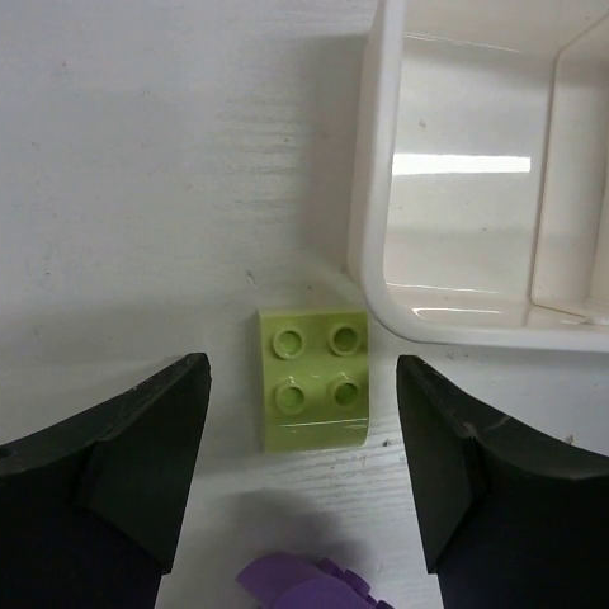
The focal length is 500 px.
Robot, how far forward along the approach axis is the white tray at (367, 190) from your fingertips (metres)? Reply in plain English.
The remaining forward travel before the fingers are even with the white tray at (367, 190) is 0.006 m.

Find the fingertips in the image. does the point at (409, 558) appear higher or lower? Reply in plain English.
The point at (409, 558) is lower in the image.

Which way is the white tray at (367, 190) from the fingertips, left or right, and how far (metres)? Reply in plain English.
The arm's lateral step to align the jaws with the white tray at (367, 190) is 0.014 m to the right.

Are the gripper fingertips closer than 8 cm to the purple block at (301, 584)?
yep

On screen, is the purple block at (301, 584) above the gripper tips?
Nope.

